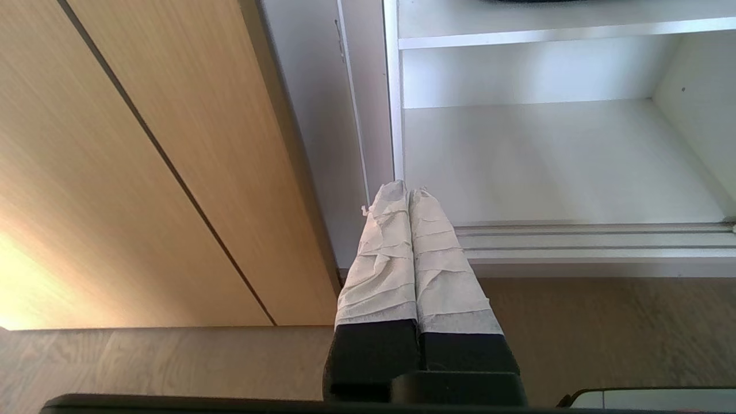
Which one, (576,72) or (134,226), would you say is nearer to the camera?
(134,226)

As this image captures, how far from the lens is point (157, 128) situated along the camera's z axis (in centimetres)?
42.7

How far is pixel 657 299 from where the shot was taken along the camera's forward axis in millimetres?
830

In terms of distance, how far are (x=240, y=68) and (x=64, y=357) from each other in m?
0.851

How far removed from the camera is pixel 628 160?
39.05 inches

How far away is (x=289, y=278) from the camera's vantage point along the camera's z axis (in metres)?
0.679

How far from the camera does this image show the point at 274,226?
56.4 centimetres

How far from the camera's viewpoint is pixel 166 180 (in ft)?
1.606

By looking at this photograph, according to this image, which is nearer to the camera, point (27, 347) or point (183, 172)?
point (183, 172)

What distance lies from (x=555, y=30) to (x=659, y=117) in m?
0.768

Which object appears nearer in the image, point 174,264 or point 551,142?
point 174,264

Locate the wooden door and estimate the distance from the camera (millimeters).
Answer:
(144, 172), 479 millimeters

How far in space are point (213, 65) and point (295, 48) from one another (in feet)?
0.430

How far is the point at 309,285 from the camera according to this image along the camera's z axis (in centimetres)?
70.0

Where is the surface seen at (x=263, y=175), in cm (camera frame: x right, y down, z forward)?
(-13.4, -4.4, 47.8)

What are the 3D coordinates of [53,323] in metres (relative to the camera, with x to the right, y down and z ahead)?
(-0.708, 0.254, 0.837)

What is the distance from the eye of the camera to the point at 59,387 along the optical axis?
0.785 metres

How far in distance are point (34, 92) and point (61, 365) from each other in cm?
69.9
